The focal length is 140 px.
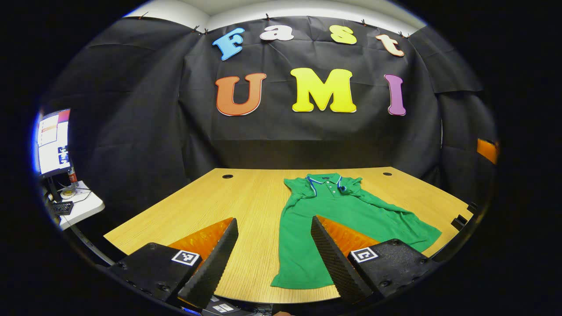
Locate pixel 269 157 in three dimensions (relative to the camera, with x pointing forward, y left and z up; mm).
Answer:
(743, 51, 18)

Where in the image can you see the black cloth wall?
[131,109]

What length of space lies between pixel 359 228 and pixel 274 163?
562 millimetres

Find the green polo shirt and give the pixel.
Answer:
(338, 219)

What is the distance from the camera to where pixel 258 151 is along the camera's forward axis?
0.739 metres

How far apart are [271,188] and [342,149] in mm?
443

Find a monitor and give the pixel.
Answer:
[54, 141]

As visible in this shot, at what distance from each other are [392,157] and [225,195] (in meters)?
0.947

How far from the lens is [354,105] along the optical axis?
63.6 centimetres

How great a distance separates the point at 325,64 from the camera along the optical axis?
0.597 metres

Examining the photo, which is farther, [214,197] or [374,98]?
[374,98]

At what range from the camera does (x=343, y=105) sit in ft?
2.096

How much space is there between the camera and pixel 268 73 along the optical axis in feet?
2.147

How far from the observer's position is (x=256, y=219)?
350 mm

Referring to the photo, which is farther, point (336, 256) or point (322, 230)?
point (322, 230)

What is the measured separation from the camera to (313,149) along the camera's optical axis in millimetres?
714

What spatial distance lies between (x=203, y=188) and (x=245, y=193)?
202 mm

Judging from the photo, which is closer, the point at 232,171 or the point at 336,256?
the point at 336,256

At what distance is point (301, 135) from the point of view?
2.314 ft

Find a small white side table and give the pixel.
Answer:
[83,206]

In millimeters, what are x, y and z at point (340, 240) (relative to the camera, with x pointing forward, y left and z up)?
(83, -46, -69)
